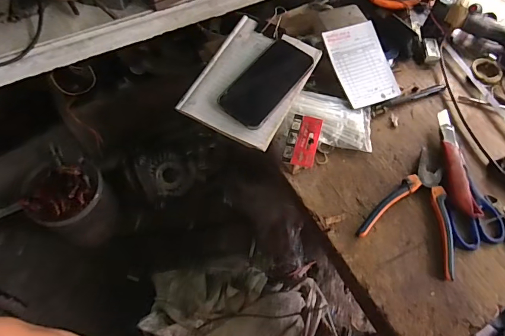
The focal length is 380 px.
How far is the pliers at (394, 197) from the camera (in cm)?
55.7
